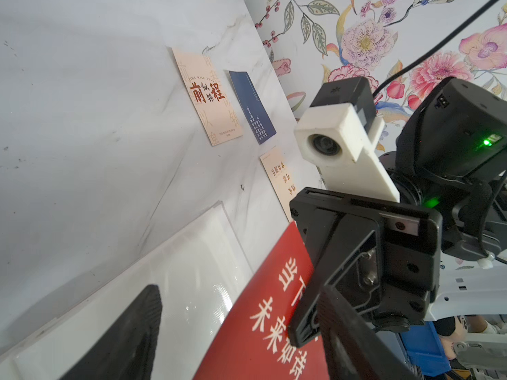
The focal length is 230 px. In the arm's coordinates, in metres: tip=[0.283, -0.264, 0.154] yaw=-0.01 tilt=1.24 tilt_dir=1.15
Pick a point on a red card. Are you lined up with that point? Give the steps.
Red card: pixel (252, 352)
Spot straight below the gripper: (231, 301)
Offset right in the picture ≈ 0.016 m
Offset up in the picture ≈ -0.017 m
Picture right, in the arm's axes = (cos(yaw), sin(yaw)) = (cos(-0.01), sin(-0.01)) = (1.000, -0.010)
Picture up, in the arm's axes = (-sin(yaw), cos(yaw)) = (0.010, 1.000)
Move = offset right × picture right + offset up × picture up = 0.016 × (1.000, -0.010) + (-0.017) × (0.010, 1.000) = (0.016, -0.017) m
New position = tip + move = (0.283, -0.264) + (0.016, -0.017) = (0.299, -0.281) m
Distance to move = √(0.016² + (-0.017)²) = 0.023 m
Lined up (within 0.02 m)? 0.023 ≥ 0.02, so no
